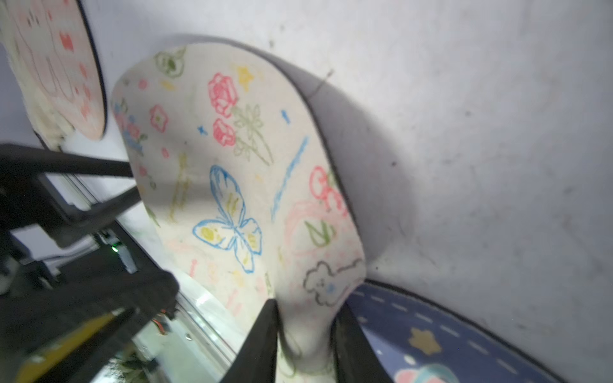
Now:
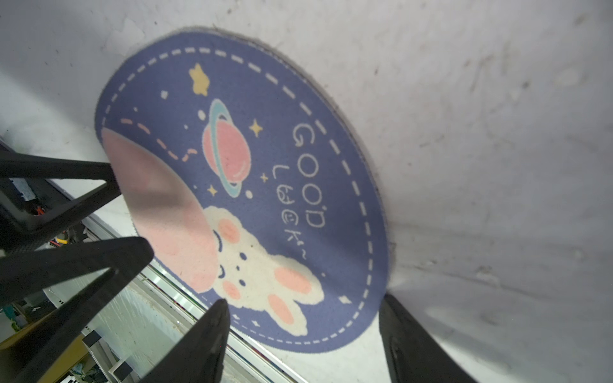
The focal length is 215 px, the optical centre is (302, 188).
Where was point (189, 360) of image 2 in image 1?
on the gripper
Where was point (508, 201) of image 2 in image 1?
out of view
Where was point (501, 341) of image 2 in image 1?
out of view
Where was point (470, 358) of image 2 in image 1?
out of view
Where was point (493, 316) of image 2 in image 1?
out of view
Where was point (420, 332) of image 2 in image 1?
on the gripper
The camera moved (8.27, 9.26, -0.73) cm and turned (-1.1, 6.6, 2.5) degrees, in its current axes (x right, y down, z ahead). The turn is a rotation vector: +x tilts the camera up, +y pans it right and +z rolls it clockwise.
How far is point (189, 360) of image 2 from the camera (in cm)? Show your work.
Same point in image 1: it moves with the camera, so can't triangulate
Depth by eye ≈ 6.5 cm
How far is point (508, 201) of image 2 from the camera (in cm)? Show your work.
Same point in image 1: out of view, so can't triangulate
Depth by eye ≈ 6.2 cm
